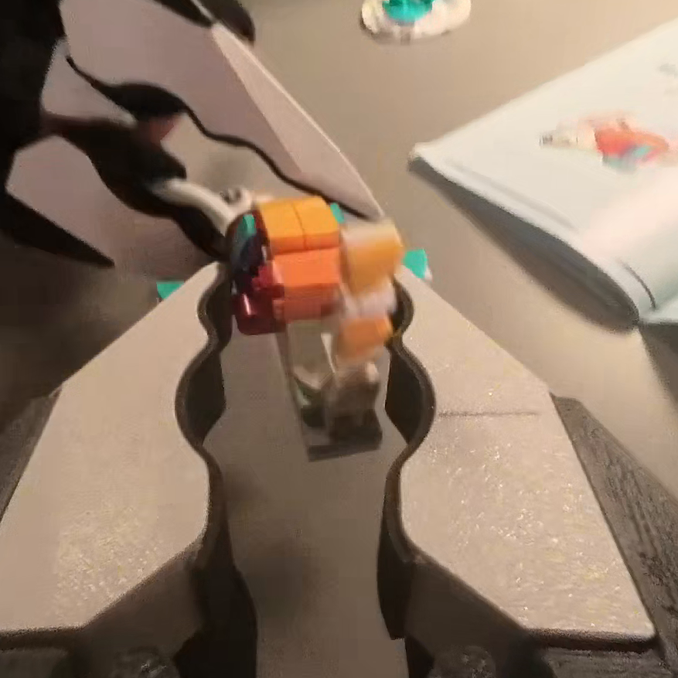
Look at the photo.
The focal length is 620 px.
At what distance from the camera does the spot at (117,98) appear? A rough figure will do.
The depth is 7 in.
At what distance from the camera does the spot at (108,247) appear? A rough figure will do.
The depth is 7 in.
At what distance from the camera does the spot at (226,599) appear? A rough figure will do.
The depth is 7 in.
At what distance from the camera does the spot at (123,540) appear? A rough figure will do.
The depth is 3 in.
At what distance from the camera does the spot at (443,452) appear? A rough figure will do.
The depth is 3 in.
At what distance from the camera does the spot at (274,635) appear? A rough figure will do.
The depth is 6 in.
